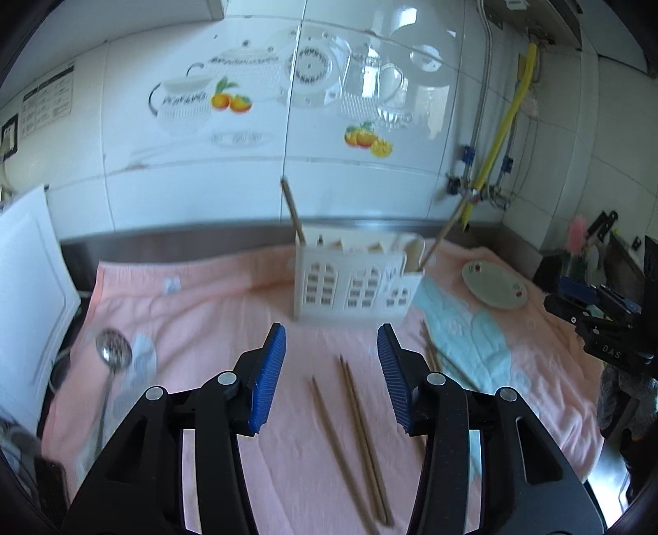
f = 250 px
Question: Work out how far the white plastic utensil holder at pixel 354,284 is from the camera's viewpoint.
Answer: Approximately 35.2 cm.

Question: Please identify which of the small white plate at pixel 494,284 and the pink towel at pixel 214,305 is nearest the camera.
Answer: The pink towel.

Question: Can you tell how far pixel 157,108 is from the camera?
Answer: Approximately 26.4 cm.

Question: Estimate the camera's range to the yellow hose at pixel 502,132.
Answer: Approximately 40.9 cm.

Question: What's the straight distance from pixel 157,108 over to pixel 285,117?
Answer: Approximately 21.4 cm.

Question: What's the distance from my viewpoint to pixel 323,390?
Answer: Approximately 29.9 cm.

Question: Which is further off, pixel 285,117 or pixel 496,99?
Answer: Pixel 496,99.

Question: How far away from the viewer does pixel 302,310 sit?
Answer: Approximately 37.9 cm.

